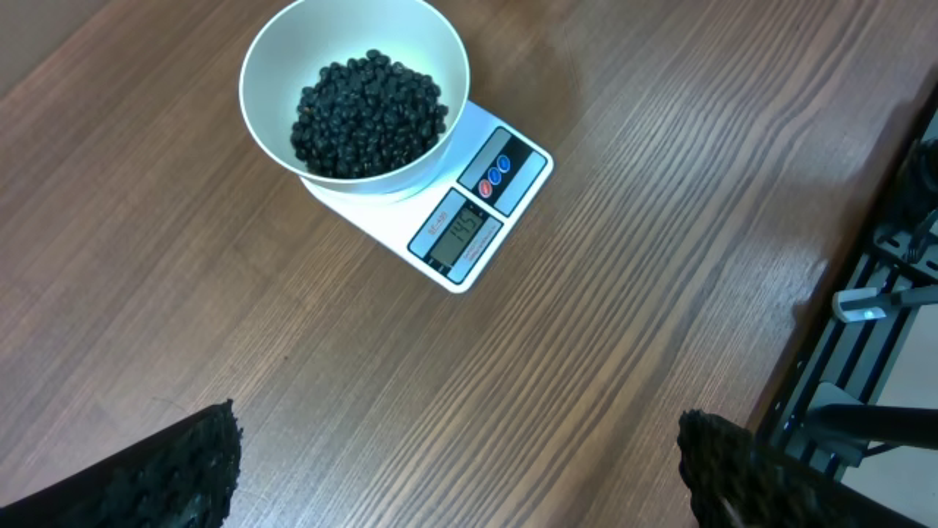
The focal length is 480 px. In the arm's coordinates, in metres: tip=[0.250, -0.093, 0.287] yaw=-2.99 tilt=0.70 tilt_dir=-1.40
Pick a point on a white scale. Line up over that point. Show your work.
White scale: at (444, 226)
Spot straight below the gripper: (476, 397)
Error right in the picture ≈ -0.027 m
Error up in the picture ≈ 0.140 m
Picture right, in the arm's axes = (cos(yaw), sin(yaw)) = (cos(-2.99), sin(-2.99)) = (-0.989, -0.151)
Picture up, in the arm's axes = (-sin(yaw), cos(yaw)) = (0.151, -0.989)
Move = error right * picture right + error up * picture up = -0.027 * (-0.989, -0.151) + 0.140 * (0.151, -0.989) = (0.048, -0.134) m
Goal = tip + move = (0.250, -0.093) + (0.048, -0.134) = (0.298, -0.227) m
Distance to move = sqrt(0.048^2 + (-0.134)^2) = 0.142 m
Lined up before the move (within 0.02 m)? 0.142 >= 0.02, so no
